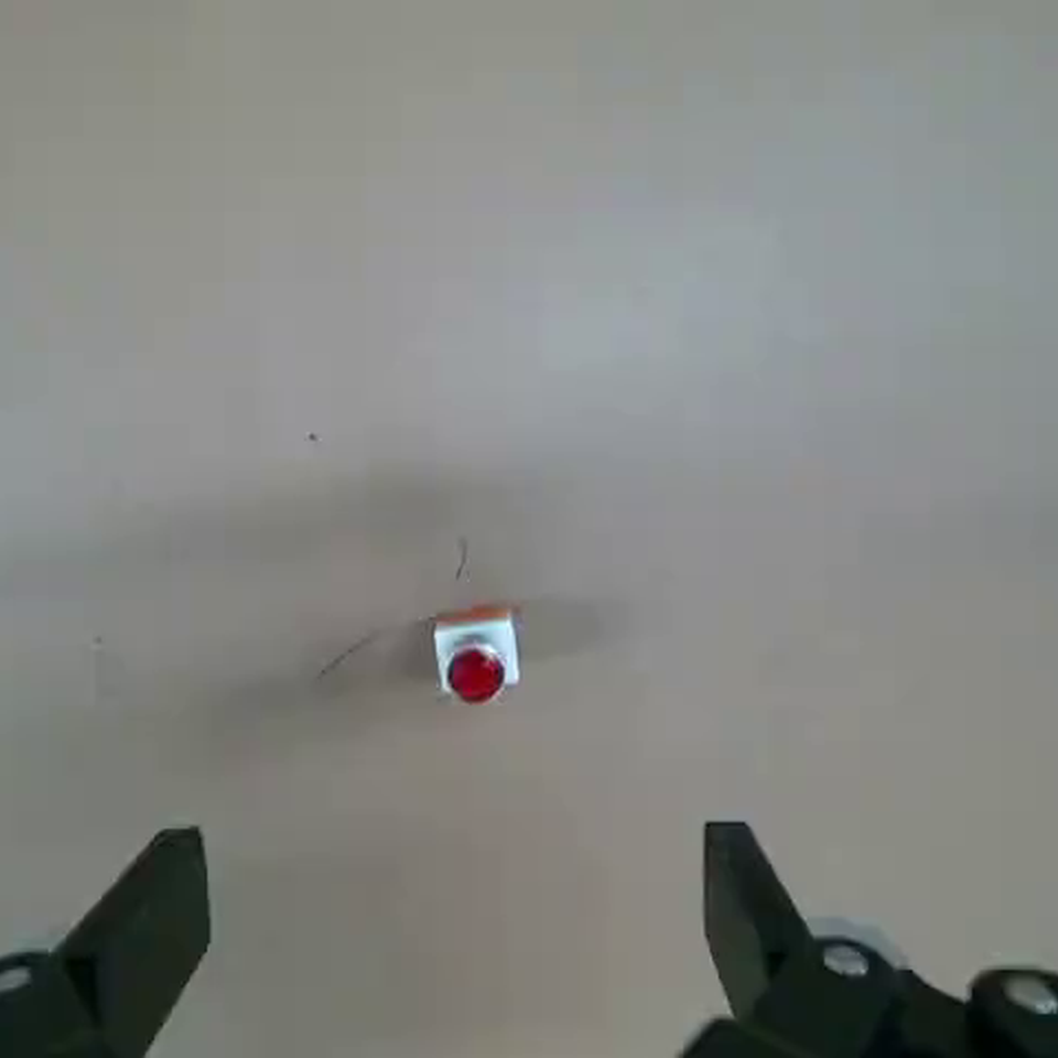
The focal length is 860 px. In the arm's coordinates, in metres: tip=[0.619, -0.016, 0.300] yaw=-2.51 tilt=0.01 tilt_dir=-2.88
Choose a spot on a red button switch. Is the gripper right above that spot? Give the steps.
Red button switch: at (474, 657)
Where the gripper would land: (491, 570)
Offset right in the picture ≈ -0.006 m
Offset up in the picture ≈ -0.027 m
Picture right, in the arm's axes = (cos(yaw), sin(yaw)) = (cos(-2.51), sin(-2.51)) = (-0.807, -0.590)
Picture up, in the arm's axes = (-sin(yaw), cos(yaw)) = (0.590, -0.807)
Move = offset right × picture right + offset up × picture up = -0.006 × (-0.807, -0.590) + (-0.027) × (0.590, -0.807) = (-0.011, 0.025) m
New position = tip + move = (0.619, -0.016) + (-0.011, 0.025) = (0.608, 0.009) m
Length of the move = √((-0.011)² + 0.025²) = 0.027 m
Lined up (within 0.02 m)? 0.027 ≥ 0.02, so no
